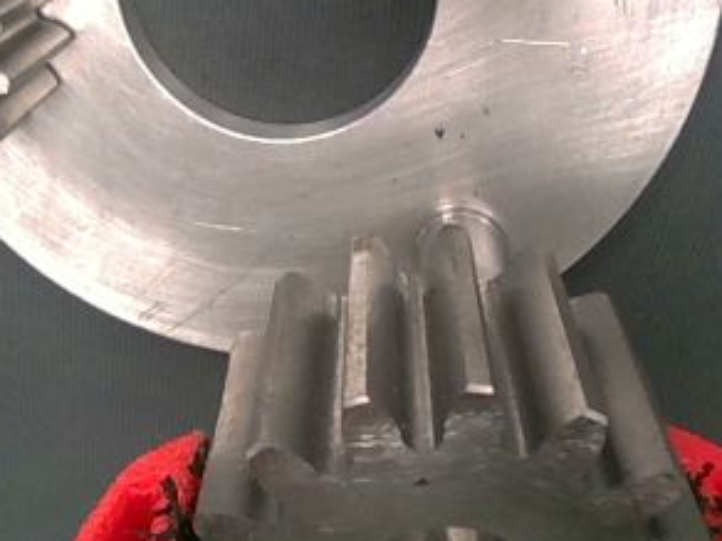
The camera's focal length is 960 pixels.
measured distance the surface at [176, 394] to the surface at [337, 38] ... 0.079 m
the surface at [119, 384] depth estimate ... 0.189 m
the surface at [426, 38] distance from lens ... 0.152 m
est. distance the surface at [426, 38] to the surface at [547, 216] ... 0.036 m
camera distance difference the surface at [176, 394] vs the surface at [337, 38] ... 0.035 m
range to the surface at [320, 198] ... 0.162 m
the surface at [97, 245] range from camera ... 0.168 m
